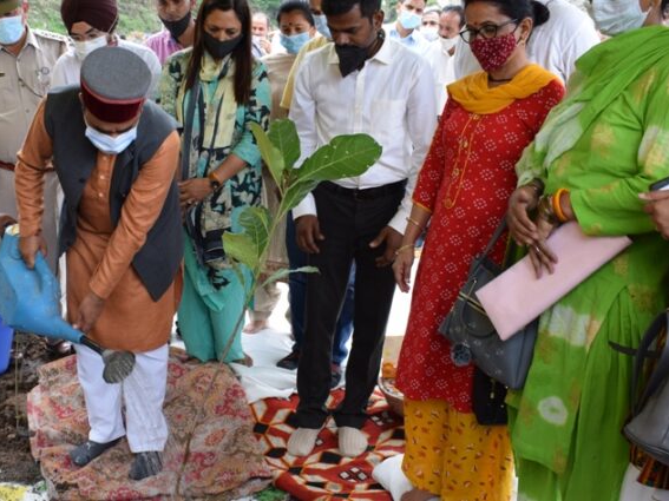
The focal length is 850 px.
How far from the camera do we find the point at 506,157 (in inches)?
100

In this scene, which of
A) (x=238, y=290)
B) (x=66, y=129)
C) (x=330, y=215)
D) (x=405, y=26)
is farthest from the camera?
(x=405, y=26)

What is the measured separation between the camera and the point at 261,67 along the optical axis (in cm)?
350

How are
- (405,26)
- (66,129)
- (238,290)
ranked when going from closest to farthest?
(66,129)
(238,290)
(405,26)

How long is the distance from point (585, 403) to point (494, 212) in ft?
2.10

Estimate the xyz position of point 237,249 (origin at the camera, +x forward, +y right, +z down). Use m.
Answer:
(2.28, -0.26, 0.00)

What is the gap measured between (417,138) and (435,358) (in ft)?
2.87

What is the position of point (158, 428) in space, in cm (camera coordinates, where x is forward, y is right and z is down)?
(307, -64, 65)

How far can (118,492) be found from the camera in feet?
9.59

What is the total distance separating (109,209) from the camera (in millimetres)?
2794

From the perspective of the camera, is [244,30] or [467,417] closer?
[467,417]

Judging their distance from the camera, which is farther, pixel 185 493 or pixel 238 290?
pixel 238 290

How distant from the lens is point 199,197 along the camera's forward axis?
3427 mm

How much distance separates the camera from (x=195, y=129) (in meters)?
3.46

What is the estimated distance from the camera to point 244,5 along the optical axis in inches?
132

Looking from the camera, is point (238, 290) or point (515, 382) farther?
point (238, 290)

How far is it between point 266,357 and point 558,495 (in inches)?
80.7

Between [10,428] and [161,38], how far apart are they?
229cm

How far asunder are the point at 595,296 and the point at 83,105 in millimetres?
1631

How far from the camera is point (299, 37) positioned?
4244mm

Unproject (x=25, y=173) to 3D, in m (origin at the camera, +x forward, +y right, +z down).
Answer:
(2.85, -1.06, -0.26)

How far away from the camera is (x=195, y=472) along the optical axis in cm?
310

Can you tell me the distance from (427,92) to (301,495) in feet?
4.97
